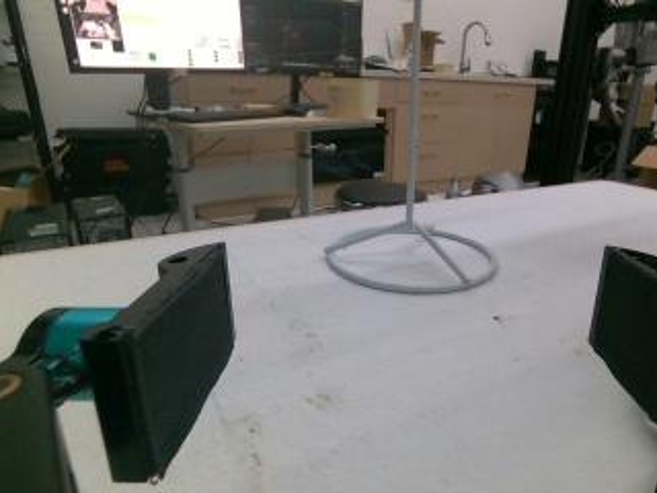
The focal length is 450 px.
Do you see a stand anywhere? True or false?
=> True
How much further from the camera does pixel (x=584, y=190) appear to be than pixel (x=329, y=323)? Answer in a sentence.
=> The offset in depth of pixel (x=584, y=190) relative to pixel (x=329, y=323) is 33.1 centimeters.
